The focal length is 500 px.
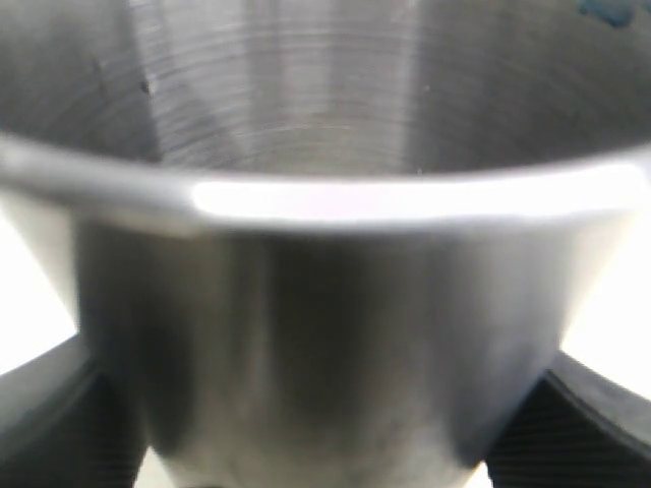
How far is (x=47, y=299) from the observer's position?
0.710ft

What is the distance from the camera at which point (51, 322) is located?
0.206 m

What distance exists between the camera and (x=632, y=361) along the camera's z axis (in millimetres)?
194

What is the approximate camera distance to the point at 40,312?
0.210 metres
